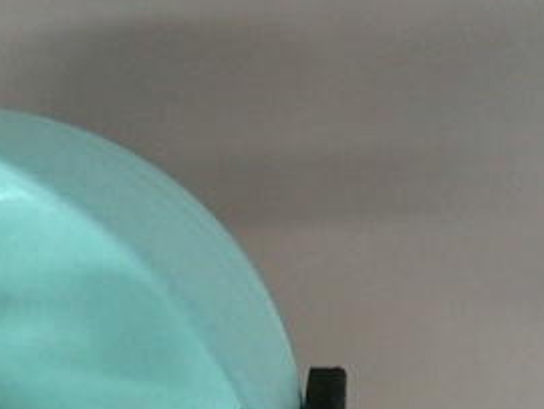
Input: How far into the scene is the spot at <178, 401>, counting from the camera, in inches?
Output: 7.6 in
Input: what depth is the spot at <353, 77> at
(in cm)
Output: 27.9 cm
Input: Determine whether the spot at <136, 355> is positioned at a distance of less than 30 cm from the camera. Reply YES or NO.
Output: YES
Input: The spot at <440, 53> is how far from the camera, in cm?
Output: 27.0 cm
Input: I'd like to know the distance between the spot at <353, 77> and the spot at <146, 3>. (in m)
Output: 0.080 m
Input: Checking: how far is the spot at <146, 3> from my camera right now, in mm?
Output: 281 mm
